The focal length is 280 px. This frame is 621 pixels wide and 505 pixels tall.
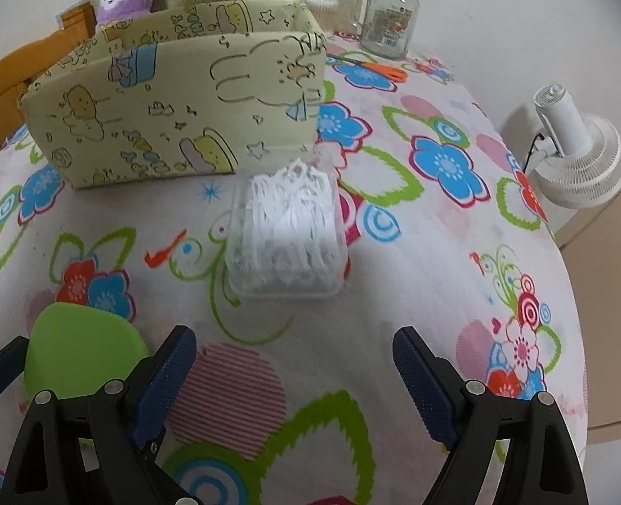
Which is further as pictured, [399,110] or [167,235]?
[399,110]

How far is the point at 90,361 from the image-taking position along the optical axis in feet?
0.313

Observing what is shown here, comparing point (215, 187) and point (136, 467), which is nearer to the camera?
point (136, 467)

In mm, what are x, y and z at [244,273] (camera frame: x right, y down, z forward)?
(-32, 10, 130)

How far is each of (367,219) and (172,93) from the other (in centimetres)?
13.5

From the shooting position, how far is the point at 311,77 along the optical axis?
119 millimetres

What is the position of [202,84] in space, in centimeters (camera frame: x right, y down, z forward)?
(-5.2, -8.3, 11.1)

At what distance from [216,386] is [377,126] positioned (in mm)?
234

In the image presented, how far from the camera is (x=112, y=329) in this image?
0.107 m

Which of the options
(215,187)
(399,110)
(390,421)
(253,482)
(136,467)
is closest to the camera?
(136,467)

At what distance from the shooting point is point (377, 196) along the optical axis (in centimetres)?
18.2

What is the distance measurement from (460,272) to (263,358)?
0.130m

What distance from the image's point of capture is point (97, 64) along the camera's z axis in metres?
0.084

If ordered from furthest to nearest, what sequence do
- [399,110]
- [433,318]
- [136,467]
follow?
[399,110], [433,318], [136,467]

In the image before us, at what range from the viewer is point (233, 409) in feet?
0.360

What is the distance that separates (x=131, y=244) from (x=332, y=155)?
0.153 meters

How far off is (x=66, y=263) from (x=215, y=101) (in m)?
0.143

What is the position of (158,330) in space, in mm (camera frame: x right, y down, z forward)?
(-77, 40, 123)

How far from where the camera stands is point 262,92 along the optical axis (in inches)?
4.81

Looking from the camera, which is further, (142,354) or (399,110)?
(399,110)

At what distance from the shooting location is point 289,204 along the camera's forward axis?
152 mm

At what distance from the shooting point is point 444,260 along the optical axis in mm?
162

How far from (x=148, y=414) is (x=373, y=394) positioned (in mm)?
100
